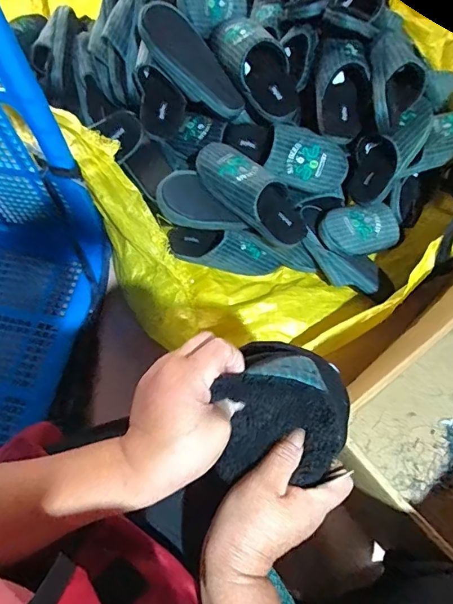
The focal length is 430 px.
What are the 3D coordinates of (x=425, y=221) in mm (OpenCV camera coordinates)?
(448, -181, 979)

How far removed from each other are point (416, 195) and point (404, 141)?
14.8cm

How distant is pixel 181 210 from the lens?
86.2 centimetres

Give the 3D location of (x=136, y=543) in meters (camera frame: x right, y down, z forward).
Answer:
(-0.073, 0.195, 0.352)

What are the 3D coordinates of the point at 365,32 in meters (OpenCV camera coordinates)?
(0.272, -0.526, 0.850)

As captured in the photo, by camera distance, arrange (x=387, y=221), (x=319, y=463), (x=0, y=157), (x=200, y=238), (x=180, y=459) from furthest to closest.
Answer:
(x=200, y=238) → (x=387, y=221) → (x=0, y=157) → (x=319, y=463) → (x=180, y=459)

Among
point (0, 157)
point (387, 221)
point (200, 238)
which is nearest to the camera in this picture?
point (0, 157)

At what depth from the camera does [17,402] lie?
0.861 metres

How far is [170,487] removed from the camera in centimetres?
31.3

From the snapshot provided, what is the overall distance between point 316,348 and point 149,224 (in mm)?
387

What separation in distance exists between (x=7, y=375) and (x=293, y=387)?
69.8 cm

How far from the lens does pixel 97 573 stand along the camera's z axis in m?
0.321

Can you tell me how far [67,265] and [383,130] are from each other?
28.00 inches

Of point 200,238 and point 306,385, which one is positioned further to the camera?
point 200,238

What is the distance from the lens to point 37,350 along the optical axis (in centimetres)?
88.4

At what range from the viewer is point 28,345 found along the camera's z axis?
878mm

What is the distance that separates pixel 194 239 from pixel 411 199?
488 mm

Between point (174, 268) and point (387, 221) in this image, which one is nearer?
point (174, 268)

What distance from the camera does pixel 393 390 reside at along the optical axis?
84.8cm

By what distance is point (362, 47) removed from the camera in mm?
874

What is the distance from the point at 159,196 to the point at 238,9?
0.457m

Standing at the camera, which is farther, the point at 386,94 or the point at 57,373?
the point at 57,373

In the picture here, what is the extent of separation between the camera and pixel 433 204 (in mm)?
983
